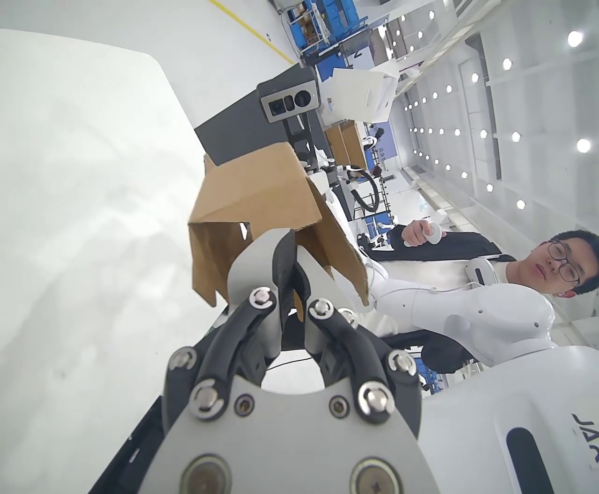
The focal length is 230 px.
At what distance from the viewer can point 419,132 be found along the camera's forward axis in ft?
21.680

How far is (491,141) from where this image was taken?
15.426 feet

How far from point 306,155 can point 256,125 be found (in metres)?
0.880

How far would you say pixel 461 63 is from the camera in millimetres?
4767

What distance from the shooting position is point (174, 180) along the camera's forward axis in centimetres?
48.6

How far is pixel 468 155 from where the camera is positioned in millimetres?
5479

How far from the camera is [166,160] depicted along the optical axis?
48.2 centimetres

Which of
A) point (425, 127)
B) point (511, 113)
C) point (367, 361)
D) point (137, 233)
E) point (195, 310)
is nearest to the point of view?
point (367, 361)

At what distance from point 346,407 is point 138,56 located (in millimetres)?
720

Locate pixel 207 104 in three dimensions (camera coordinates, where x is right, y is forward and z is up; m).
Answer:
(-0.689, 1.766, 1.181)

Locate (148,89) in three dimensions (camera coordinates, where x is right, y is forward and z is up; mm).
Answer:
(-321, 471, 358)

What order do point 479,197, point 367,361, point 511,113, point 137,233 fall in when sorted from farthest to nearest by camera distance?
point 479,197 > point 511,113 > point 137,233 > point 367,361

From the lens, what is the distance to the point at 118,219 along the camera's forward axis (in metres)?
0.367

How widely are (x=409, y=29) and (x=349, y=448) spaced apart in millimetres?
8460

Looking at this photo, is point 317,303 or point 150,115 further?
point 150,115

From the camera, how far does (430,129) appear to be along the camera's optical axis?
6.443 meters

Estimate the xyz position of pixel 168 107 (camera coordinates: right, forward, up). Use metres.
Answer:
(-0.296, 0.516, 0.341)

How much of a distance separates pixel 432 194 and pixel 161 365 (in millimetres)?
7639

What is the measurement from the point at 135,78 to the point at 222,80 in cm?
202.1

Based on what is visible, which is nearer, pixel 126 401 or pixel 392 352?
pixel 392 352

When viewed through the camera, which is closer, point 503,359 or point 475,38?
point 503,359

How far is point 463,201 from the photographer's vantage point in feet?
19.410

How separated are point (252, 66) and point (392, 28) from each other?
5.501 meters
